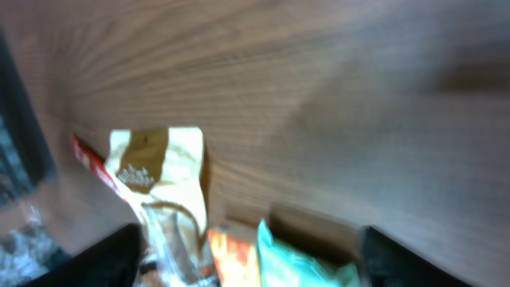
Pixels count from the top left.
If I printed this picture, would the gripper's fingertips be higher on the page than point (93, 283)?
yes
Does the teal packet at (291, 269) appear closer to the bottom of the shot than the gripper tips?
yes
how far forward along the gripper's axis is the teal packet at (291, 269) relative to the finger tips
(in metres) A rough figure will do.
roughly 0.05 m
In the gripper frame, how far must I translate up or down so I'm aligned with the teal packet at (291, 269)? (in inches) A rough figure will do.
down by 3 in
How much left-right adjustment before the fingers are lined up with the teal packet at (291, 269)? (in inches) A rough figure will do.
right by 1 in
